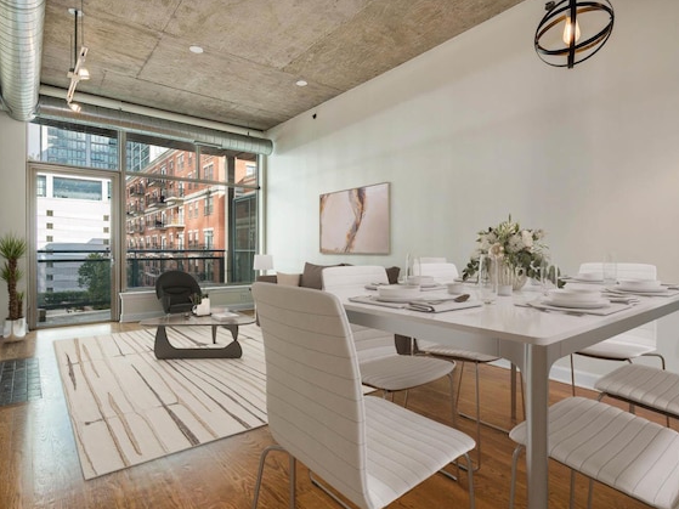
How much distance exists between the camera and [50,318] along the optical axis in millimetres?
5371

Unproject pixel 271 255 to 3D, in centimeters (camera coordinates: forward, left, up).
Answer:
(639, 108, -2)

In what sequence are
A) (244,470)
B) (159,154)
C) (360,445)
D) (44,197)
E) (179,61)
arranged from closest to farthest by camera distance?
(360,445), (244,470), (179,61), (44,197), (159,154)

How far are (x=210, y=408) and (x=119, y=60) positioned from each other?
4025mm

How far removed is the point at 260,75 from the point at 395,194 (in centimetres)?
222

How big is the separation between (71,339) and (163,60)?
3.34m

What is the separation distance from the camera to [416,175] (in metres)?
4.50

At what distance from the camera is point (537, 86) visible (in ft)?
11.3

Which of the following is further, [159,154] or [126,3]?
[159,154]

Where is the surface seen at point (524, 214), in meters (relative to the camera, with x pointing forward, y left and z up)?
(3.54, -1.59, 0.35)

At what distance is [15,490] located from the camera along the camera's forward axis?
170 cm

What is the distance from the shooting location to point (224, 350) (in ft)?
12.5

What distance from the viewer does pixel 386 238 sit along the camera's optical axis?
15.9ft

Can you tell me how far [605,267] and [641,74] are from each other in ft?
5.80

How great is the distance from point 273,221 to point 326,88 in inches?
99.6

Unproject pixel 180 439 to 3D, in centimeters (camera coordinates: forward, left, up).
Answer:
(219, 87, -101)

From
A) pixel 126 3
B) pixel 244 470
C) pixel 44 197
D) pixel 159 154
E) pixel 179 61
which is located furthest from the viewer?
pixel 159 154

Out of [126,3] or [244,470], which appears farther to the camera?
[126,3]

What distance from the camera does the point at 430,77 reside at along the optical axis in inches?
171

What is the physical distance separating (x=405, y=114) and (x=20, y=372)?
4490 millimetres

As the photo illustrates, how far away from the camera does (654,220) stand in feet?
9.39

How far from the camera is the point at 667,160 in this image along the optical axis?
2803 mm
